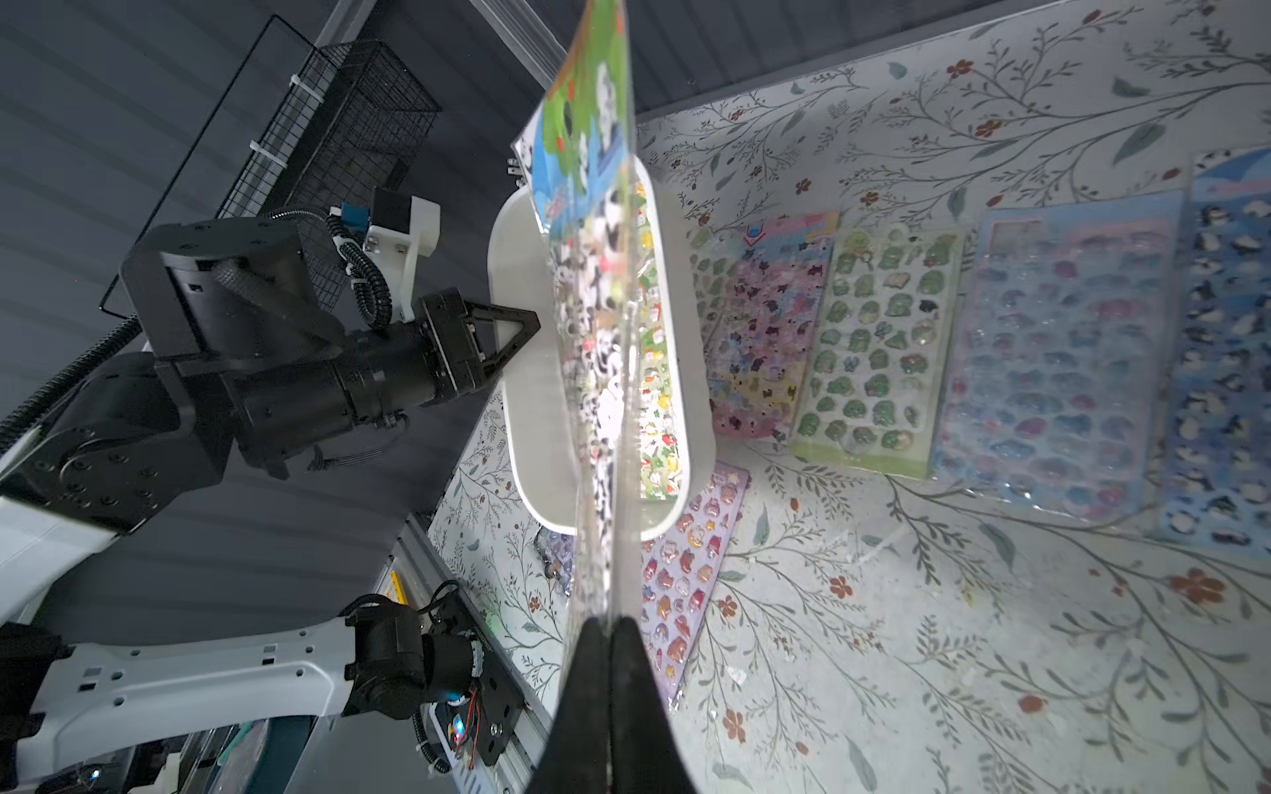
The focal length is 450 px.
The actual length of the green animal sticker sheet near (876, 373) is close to 0.196 m.
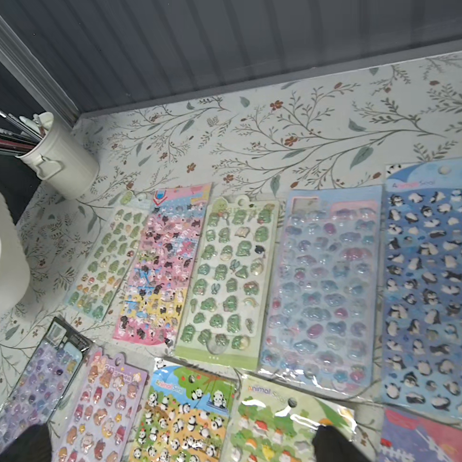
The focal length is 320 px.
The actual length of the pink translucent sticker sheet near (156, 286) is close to 0.218 m.
